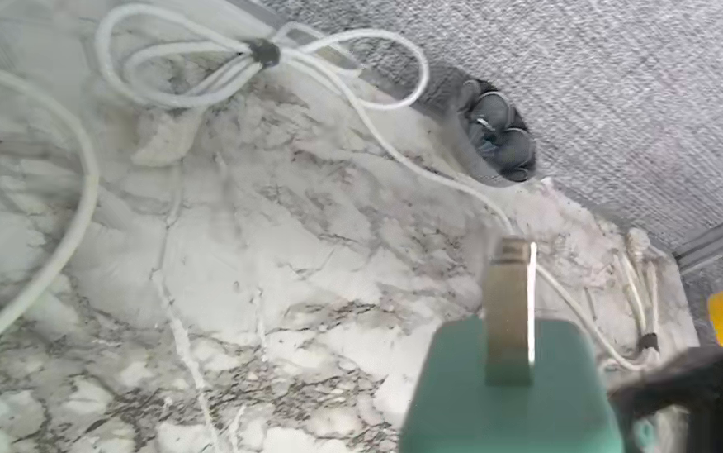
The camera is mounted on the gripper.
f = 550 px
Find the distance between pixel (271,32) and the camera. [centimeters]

48.7 cm

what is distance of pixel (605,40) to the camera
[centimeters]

54.2 cm

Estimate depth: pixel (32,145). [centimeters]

35.5 cm

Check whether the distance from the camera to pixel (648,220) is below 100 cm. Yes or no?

Yes

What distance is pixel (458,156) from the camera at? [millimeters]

535 mm

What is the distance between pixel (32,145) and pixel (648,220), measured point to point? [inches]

29.5 in

